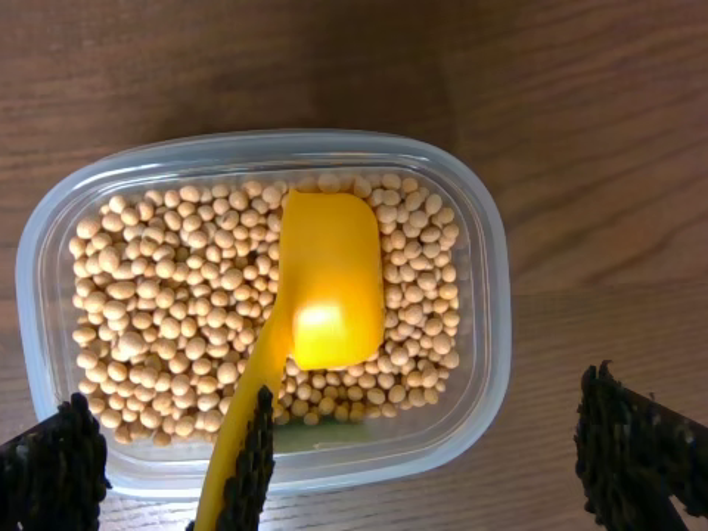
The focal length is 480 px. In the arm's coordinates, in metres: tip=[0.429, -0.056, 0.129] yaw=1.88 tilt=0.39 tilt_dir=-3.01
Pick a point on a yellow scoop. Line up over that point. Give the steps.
Yellow scoop: at (325, 322)
Spot straight below the gripper: (312, 361)
Gap right in the image ~ 0.003 m
Gap up in the image ~ 0.014 m
Image right, in the arm's axes = (cos(yaw), sin(yaw)) = (cos(1.88), sin(1.88)) = (-0.304, 0.953)
Image up, in the arm's axes = (-sin(yaw), cos(yaw)) = (-0.953, -0.304)
Move = gap right * image right + gap up * image up = 0.003 * (-0.304, 0.953) + 0.014 * (-0.953, -0.304) = (-0.014, -0.001) m
Target = tip + move = (0.429, -0.056) + (-0.014, -0.001) = (0.415, -0.057) m
Length of the move = sqrt((-0.014)**2 + (-0.001)**2) = 0.014 m
Lined up before moving (within 0.02 m)? 0.014 < 0.02, so yes
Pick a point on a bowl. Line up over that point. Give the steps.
Bowl: at (332, 456)
Spot straight below the gripper: (312, 361)
Gap right in the image ~ 0.007 m
Gap up in the image ~ -0.037 m
Image right, in the arm's axes = (cos(yaw), sin(yaw)) = (cos(1.88), sin(1.88)) = (-0.304, 0.953)
Image up, in the arm's axes = (-sin(yaw), cos(yaw)) = (-0.953, -0.304)
Move = gap right * image right + gap up * image up = 0.007 * (-0.304, 0.953) + (-0.037) * (-0.953, -0.304) = (0.033, 0.018) m
Target = tip + move = (0.429, -0.056) + (0.033, 0.018) = (0.462, -0.038) m
Length of the move = sqrt(0.033**2 + 0.018**2) = 0.038 m
Lined up before moving (within 0.02 m)? 0.038 >= 0.02, so no
